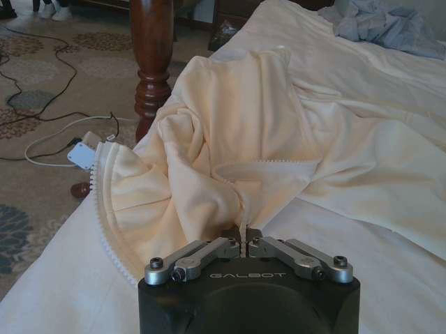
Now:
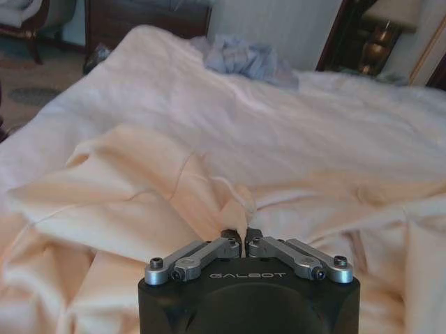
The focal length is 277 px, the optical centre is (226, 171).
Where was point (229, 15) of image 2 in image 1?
out of view
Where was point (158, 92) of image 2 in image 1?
[294, 53]
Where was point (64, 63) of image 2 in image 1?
[193, 40]
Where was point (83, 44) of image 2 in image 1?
[210, 21]
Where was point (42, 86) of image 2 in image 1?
[176, 60]
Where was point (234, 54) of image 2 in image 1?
[369, 21]
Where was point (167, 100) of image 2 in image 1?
[303, 60]
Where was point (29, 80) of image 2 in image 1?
hidden
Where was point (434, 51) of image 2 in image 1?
out of view
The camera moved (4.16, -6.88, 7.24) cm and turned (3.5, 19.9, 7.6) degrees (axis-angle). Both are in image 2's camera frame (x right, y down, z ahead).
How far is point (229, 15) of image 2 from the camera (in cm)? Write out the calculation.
Match in image 1: out of view, so can't triangulate
Depth: about 317.0 cm
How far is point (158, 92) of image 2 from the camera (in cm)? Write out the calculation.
Match in image 1: (294, 53)
Lens distortion: small
Without the rotation = (294, 53) rotated by (-3.5, -19.9, -7.6) degrees = (182, 73)
Parallax in x = 182 - 158 = 24 px
Pixels from centre = 182 - 226 = -44 px
Depth = (focal length * move right - pixels from centre * move ahead) / parallax = (277 * 4.16 - (-44) * 7.24) / 24 = (1152.32 - (-318.56)) / 24 = 1470.88 / 24 = 61.3 cm
